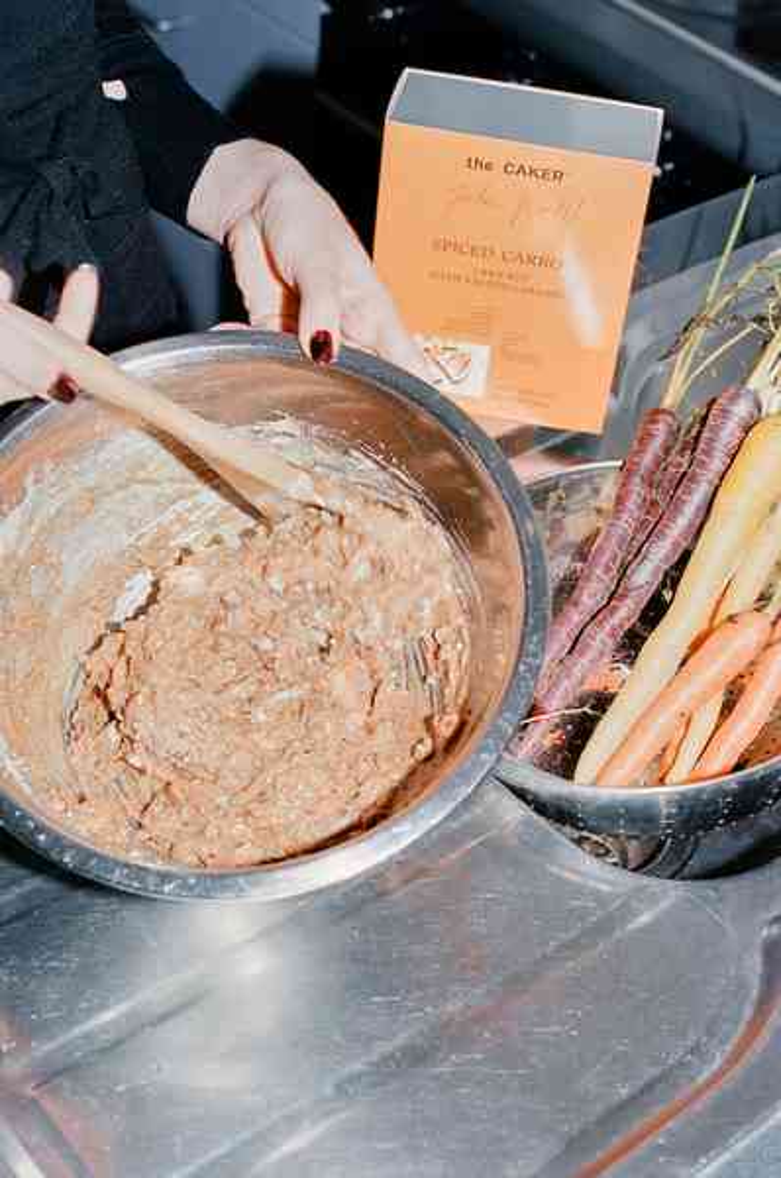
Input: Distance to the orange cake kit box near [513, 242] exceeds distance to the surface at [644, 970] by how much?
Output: 6.2 inches
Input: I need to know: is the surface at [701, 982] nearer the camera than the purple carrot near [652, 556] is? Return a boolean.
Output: true
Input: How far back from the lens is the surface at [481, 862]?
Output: 37.6 inches
